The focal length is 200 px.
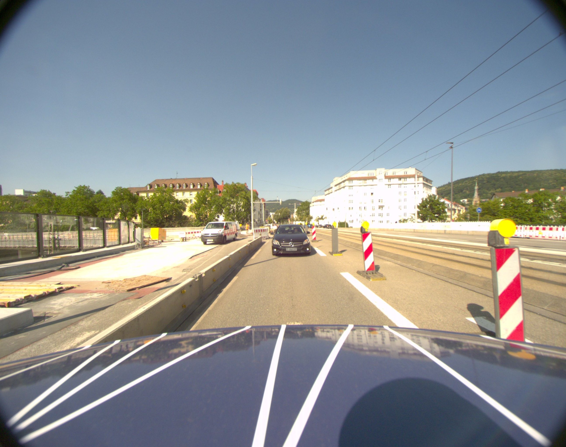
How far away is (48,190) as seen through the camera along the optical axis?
75.8 metres

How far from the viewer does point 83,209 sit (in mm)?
68951

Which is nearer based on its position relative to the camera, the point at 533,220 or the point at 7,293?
the point at 7,293

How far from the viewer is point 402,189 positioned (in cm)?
7881

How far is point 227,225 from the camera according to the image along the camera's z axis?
59.2 feet

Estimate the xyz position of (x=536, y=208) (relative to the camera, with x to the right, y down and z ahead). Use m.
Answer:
(70.67, -4.90, 55.71)

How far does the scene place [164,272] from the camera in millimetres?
7638

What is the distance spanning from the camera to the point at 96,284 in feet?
19.9

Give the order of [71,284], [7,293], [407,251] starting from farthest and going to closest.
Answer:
[407,251]
[71,284]
[7,293]

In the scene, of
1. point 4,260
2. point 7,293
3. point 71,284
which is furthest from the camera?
point 4,260

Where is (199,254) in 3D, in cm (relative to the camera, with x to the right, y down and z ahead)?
(-510, 173, 1200)

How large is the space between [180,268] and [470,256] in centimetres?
1144

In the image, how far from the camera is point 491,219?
53.6 metres

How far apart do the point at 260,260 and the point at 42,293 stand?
20.8 ft

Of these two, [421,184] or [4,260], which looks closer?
[4,260]

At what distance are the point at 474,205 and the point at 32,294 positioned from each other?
83.8m

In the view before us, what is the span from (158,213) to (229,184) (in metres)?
26.6

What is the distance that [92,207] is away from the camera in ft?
239

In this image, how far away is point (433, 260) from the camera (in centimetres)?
697

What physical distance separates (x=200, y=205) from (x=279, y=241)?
66393 millimetres

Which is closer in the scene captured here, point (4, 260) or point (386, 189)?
point (4, 260)

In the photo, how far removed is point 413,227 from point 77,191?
10498 centimetres

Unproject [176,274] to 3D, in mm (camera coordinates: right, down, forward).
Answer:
(-3916, 1759, 7209)
